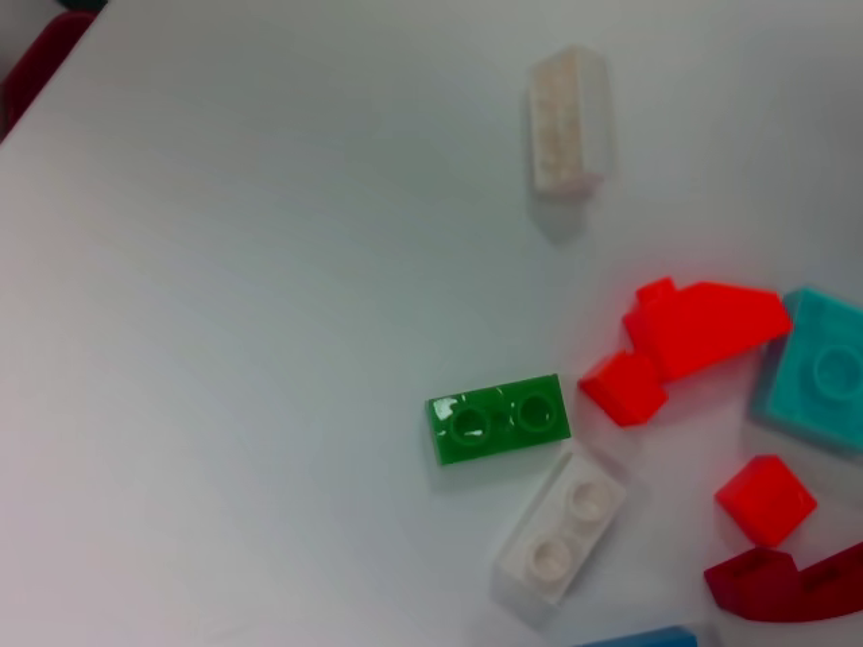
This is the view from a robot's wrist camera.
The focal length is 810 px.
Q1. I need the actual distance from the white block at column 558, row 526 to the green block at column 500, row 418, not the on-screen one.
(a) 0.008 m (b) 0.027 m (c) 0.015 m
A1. (b) 0.027 m

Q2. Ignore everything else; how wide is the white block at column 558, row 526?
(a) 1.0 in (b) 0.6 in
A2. (b) 0.6 in

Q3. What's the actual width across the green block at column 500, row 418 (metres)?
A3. 0.015 m

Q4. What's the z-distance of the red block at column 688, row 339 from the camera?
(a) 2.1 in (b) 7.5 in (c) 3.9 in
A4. (b) 7.5 in

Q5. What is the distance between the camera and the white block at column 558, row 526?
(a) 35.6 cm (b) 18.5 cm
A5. (b) 18.5 cm

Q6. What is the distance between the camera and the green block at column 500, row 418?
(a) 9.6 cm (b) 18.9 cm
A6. (b) 18.9 cm

